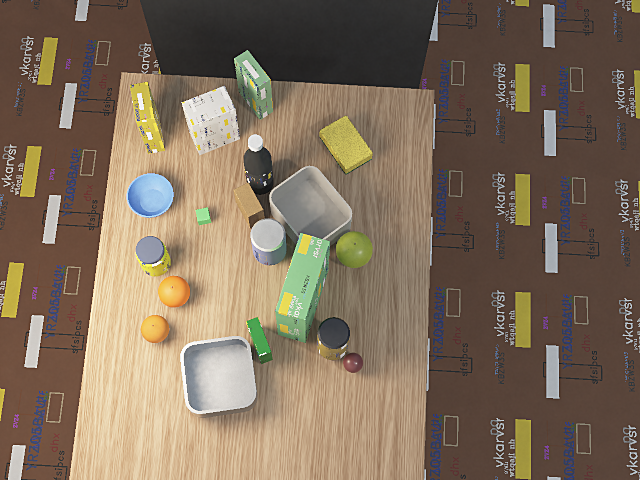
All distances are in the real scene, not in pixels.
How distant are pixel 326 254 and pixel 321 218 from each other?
0.24 meters

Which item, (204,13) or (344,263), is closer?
(344,263)

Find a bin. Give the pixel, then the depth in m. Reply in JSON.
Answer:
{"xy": [310, 206], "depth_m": 2.356}

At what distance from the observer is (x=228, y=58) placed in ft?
9.69

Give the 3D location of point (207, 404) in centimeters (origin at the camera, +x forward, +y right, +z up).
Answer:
(221.7, -23.6, -34.5)

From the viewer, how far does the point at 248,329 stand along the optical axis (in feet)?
7.31

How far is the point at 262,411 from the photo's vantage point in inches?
87.28

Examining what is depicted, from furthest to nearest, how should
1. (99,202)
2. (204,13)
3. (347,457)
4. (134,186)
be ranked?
1. (99,202)
2. (204,13)
3. (134,186)
4. (347,457)

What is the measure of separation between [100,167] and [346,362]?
1.25 metres

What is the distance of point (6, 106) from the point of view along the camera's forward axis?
3185mm

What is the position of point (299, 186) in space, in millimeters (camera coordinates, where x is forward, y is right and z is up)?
(2371, -46, 120)

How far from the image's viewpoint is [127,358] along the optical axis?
7.379 ft

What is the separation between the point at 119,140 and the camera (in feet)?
7.89

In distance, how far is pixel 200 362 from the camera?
224.5 centimetres

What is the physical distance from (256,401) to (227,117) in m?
0.61

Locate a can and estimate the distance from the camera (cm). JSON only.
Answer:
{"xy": [333, 338], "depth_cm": 214.2}

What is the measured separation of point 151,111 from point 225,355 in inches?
21.26

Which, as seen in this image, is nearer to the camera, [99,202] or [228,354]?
[228,354]

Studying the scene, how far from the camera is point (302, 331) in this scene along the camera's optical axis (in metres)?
2.17
